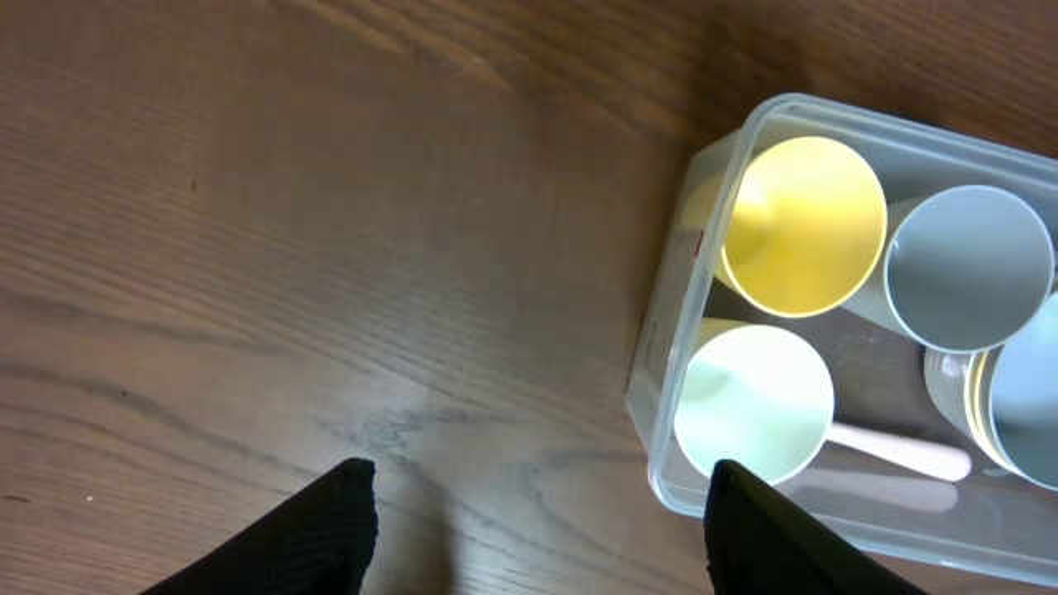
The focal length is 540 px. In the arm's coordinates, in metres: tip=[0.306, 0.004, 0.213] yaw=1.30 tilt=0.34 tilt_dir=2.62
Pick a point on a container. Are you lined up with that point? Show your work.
Container: at (976, 526)
Spot straight below the gripper: (498, 308)
Gap right in the picture ≈ 0.276 m
Gap up in the picture ≈ -0.122 m
Picture right, in the arm's axes = (cos(yaw), sin(yaw)) = (cos(1.30), sin(1.30)) = (0.267, 0.964)
Picture up, in the arm's axes = (-sin(yaw), cos(yaw)) = (-0.964, 0.267)
Move = gap right * picture right + gap up * picture up = 0.276 * (0.267, 0.964) + (-0.122) * (-0.964, 0.267) = (0.191, 0.233) m
Goal = tip + move = (0.306, 0.004) + (0.191, 0.233) = (0.497, 0.237) m
Distance to move = sqrt(0.191^2 + 0.233^2) = 0.301 m
Lined up (within 0.02 m)? 0.301 >= 0.02, so no
